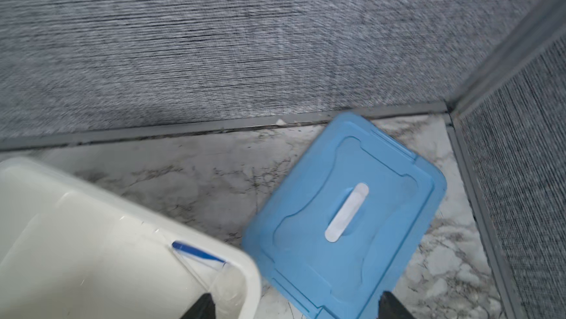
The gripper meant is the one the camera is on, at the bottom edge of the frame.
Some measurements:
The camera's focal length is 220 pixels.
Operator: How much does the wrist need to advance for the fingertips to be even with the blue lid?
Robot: Approximately 23.4 centimeters.
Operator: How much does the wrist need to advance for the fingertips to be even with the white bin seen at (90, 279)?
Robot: Approximately 19.7 centimeters.
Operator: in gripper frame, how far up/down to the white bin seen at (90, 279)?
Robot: Down by 20.7 centimeters.
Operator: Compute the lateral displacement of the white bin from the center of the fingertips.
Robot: Left by 33.0 centimeters.
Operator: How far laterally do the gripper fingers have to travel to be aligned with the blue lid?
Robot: Right by 7.6 centimeters.
